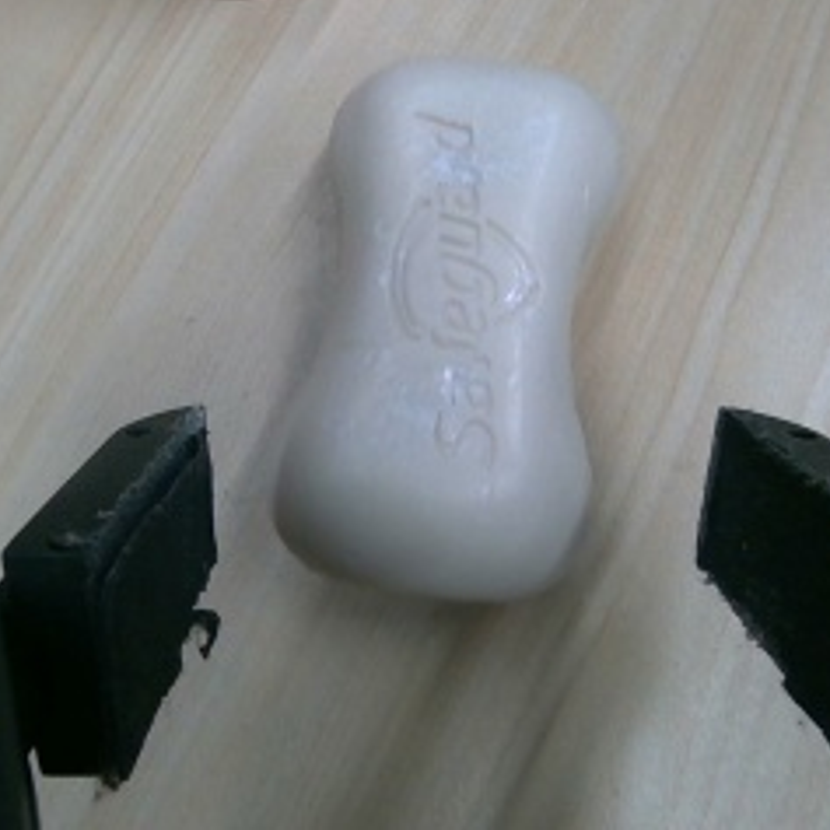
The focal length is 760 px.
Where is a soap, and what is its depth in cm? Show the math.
Position in the image: (457, 320)
Edges: (418, 593), (489, 65)
Apparent span = sqrt((489 - 418)^2 + (593 - 65)^2) = 533 px
Real span ≈ 8.6 cm
Distance = focal length * real span / apparent span = 760 * 8.6 / 533 = 12.3 cm
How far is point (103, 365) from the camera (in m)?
0.149
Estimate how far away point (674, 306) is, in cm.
14.5
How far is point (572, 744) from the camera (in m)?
0.128
